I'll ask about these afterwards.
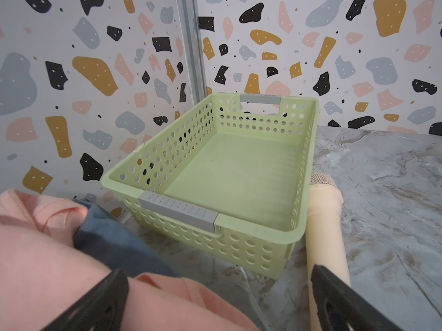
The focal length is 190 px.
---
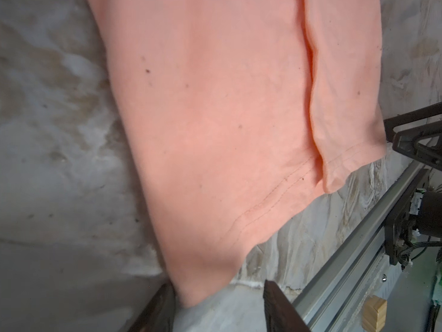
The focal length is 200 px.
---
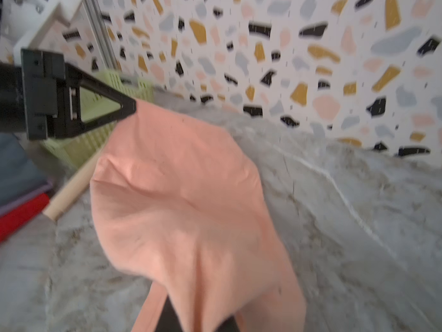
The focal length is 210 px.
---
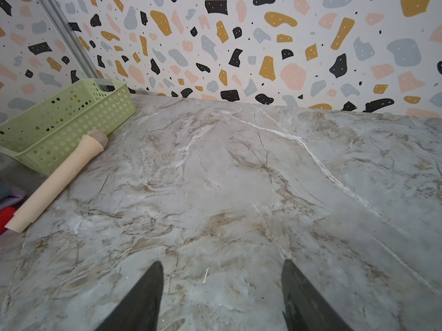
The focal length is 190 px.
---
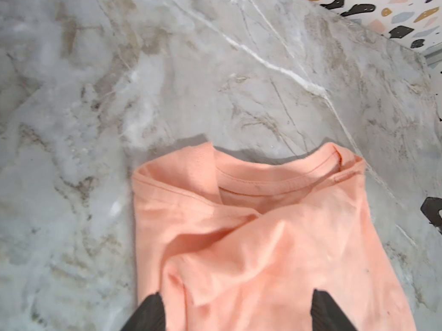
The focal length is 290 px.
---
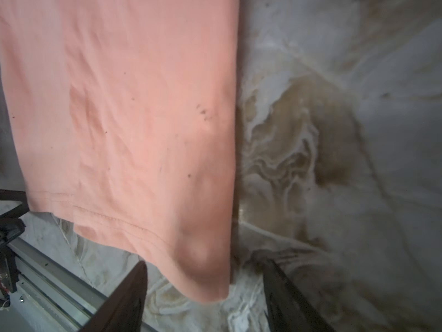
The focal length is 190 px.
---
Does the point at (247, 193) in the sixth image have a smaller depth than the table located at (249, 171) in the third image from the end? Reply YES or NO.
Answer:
YES.
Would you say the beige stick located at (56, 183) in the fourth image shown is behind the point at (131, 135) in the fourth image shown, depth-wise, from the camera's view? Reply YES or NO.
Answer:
NO.
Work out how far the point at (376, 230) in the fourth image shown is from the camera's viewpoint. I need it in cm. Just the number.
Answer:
24.1
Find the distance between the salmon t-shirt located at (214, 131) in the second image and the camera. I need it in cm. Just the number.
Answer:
9.7
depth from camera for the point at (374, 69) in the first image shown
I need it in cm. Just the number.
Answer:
36.6
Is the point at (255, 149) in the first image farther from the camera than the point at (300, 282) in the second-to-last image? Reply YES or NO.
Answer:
YES.
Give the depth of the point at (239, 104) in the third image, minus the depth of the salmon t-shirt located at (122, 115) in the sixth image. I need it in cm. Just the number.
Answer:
50.0
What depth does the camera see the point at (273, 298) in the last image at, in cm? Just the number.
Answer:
8.6
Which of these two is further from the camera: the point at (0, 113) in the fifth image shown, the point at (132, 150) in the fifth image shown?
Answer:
point at (132, 150) in the fifth image shown
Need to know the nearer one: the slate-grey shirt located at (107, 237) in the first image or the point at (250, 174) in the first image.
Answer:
slate-grey shirt located at (107, 237) in the first image
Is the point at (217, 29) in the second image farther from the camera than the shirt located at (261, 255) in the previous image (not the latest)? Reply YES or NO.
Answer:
NO.
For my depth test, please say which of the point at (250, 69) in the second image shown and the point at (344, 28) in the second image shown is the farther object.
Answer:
point at (344, 28) in the second image shown
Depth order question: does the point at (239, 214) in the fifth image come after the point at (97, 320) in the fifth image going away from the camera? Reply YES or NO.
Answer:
YES.
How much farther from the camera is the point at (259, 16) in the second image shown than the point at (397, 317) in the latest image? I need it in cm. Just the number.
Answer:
3.7
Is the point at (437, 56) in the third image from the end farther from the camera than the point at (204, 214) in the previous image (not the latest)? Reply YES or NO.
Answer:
YES.
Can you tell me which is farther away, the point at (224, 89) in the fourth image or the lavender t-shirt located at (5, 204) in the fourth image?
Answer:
point at (224, 89) in the fourth image
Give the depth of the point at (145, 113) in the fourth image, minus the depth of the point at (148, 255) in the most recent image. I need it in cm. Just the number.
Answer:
42.4
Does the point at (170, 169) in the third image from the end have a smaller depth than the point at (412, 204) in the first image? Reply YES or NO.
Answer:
NO.
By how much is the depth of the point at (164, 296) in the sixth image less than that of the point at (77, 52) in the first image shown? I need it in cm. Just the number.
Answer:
11.4
